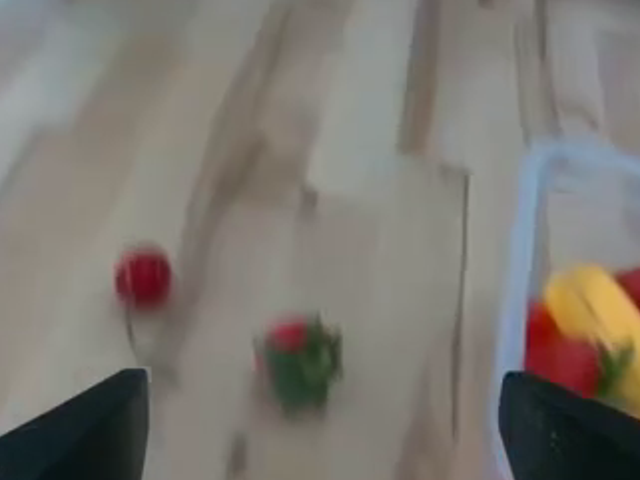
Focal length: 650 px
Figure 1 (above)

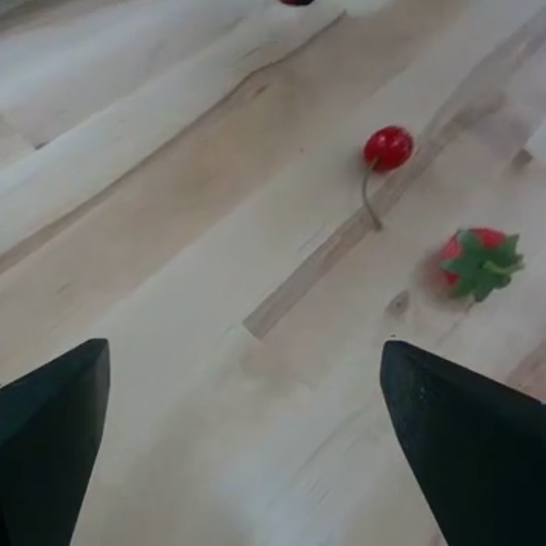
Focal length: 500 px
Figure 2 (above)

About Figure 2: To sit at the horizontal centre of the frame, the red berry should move left.
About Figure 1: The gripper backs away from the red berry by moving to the right.
